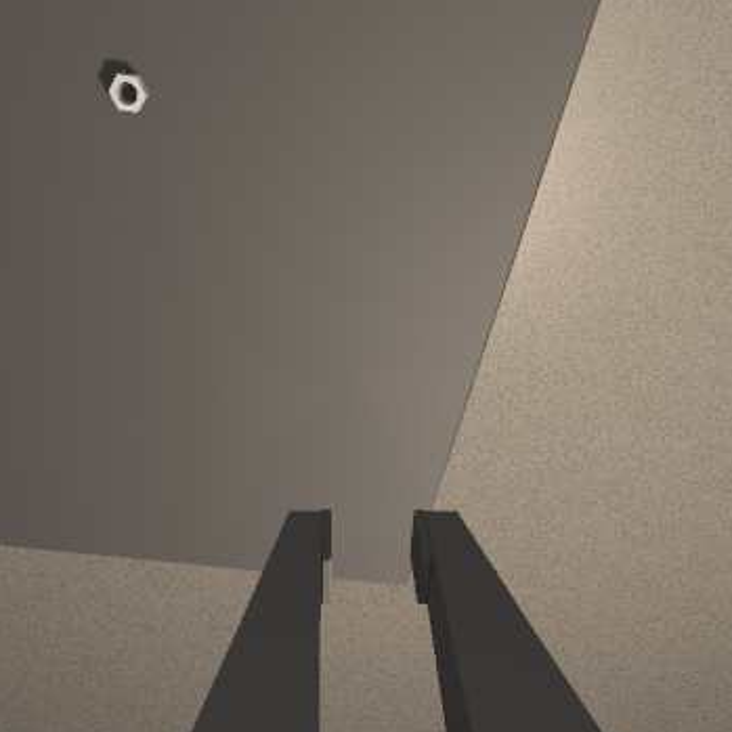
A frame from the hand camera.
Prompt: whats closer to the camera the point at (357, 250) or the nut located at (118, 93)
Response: The nut located at (118, 93)

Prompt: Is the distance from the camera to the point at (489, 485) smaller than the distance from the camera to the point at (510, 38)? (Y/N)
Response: N

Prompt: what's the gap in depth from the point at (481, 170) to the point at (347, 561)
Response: 0.113m

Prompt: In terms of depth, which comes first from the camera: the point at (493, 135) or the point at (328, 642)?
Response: The point at (493, 135)

